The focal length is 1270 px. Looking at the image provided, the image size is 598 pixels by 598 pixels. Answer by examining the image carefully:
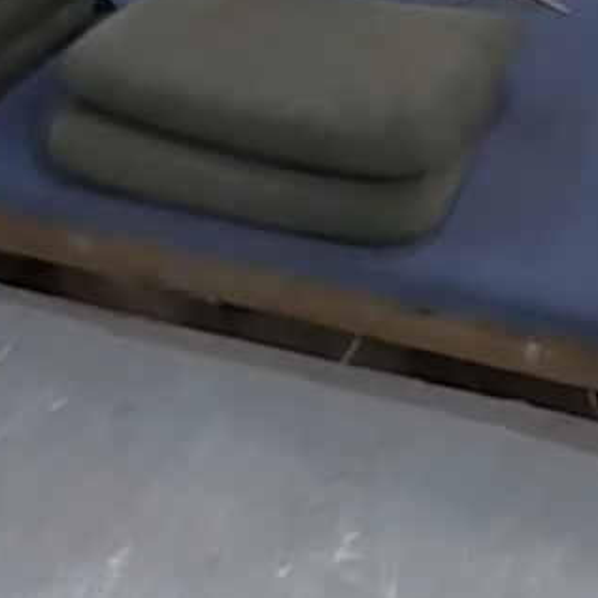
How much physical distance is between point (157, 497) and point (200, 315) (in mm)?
256

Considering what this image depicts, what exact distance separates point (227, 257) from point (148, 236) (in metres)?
0.097

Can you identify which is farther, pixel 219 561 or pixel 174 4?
pixel 174 4

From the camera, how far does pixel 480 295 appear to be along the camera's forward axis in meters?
1.306

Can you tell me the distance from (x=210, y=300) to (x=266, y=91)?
0.796ft

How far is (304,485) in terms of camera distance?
122.1cm

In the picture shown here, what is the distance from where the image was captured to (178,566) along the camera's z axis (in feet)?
3.743

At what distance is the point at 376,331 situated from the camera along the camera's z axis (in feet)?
4.387

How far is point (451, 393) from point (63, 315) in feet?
1.425

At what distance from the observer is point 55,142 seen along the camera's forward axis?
1.421 meters

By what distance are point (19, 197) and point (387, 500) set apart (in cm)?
56.0

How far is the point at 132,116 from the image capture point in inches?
54.43

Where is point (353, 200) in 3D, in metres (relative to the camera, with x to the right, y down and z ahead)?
(0.056, -0.101, 1.301)

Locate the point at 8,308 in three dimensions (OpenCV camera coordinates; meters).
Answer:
(-0.323, 0.010, 1.416)

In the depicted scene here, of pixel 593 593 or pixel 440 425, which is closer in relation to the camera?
pixel 593 593

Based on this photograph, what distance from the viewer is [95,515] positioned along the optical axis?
119.4 centimetres

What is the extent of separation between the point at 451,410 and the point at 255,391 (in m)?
0.203

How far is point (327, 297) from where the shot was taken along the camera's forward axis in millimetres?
1350

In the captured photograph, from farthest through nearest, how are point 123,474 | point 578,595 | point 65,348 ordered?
point 65,348 > point 123,474 > point 578,595

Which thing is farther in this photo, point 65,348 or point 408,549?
point 65,348

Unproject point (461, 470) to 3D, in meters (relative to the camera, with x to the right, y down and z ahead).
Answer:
(0.156, 0.164, 1.250)

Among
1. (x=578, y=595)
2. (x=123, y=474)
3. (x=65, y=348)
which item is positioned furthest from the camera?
(x=65, y=348)

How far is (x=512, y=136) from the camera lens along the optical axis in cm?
142.9
